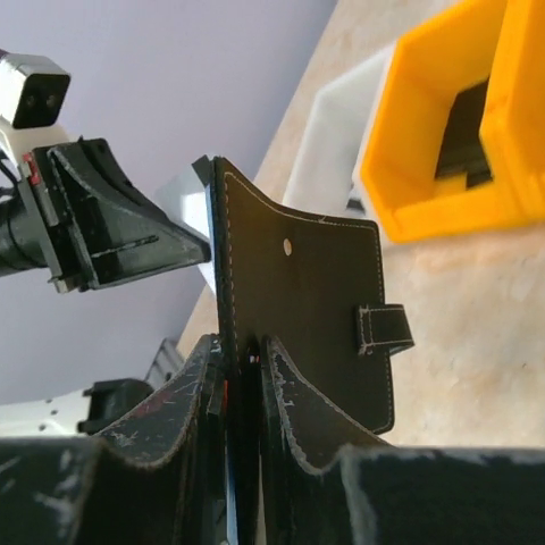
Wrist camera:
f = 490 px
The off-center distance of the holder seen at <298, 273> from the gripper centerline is 2.0 cm to the right.
